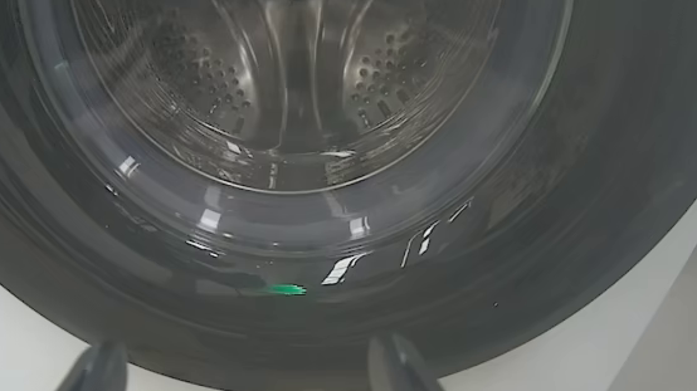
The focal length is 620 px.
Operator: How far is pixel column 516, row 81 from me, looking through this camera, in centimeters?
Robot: 37.5
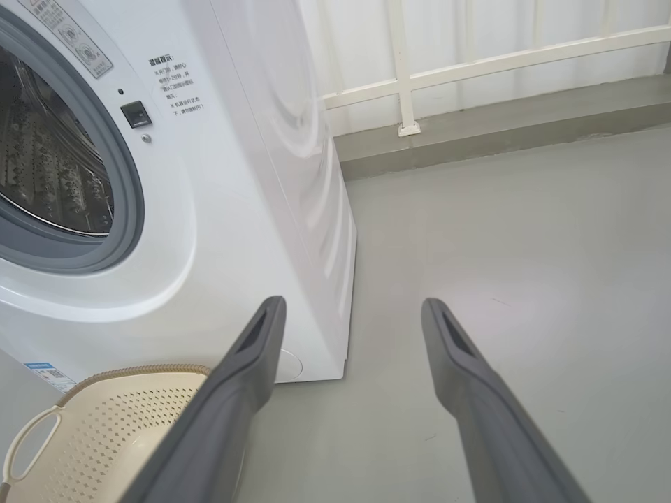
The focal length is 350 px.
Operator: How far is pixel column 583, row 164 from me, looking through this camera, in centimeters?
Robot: 88.0
